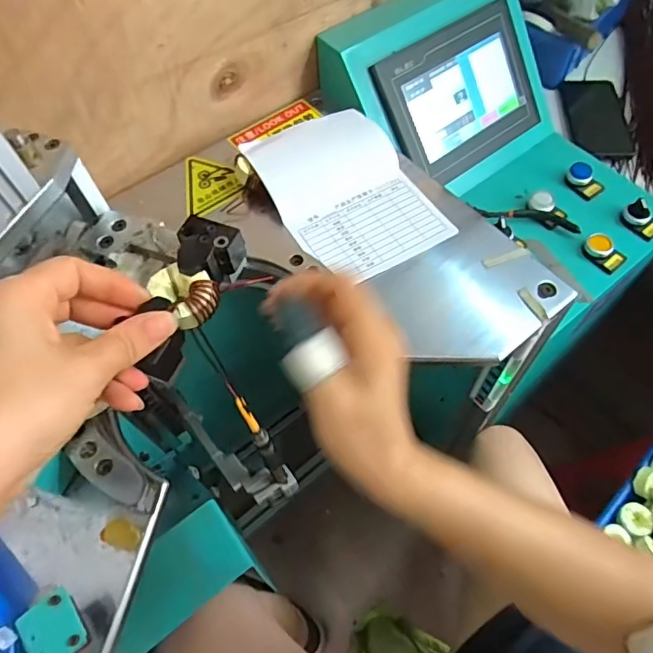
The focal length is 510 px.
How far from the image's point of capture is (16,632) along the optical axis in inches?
11.77

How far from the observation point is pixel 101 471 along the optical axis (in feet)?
1.10

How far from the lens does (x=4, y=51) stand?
378 millimetres

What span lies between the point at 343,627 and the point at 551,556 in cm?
94.0

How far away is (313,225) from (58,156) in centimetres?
21.8

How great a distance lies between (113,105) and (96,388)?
328 millimetres

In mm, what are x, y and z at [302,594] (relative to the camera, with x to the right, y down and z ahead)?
(-50, 592, 1122)

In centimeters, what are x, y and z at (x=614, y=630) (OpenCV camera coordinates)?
(17.8, 18.8, 30.7)

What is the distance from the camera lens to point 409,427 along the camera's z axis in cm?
30.8

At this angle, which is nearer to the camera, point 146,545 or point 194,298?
point 194,298

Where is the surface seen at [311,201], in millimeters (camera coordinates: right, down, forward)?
(-13, -121, 490)

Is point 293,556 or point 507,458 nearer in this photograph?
point 507,458

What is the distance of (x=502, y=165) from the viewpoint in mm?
615

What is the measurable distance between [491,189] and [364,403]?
422 mm

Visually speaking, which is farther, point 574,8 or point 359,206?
point 574,8

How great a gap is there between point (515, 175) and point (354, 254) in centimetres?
29.2

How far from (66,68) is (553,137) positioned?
1.872 ft

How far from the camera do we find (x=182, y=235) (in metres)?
0.32

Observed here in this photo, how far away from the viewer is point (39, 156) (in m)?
0.32

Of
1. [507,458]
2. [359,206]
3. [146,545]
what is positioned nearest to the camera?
[146,545]

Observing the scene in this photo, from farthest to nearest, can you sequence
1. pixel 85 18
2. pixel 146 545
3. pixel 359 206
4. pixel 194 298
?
pixel 359 206 > pixel 85 18 > pixel 146 545 > pixel 194 298

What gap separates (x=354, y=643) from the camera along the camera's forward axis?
0.95 m

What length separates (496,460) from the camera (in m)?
0.69
